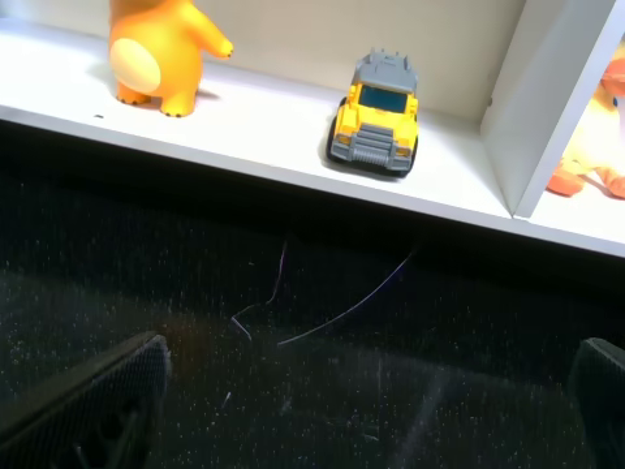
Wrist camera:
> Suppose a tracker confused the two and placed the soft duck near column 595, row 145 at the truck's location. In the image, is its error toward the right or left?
Left.
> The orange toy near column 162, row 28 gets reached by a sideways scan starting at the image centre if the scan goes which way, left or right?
Left.
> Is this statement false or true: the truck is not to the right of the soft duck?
True.
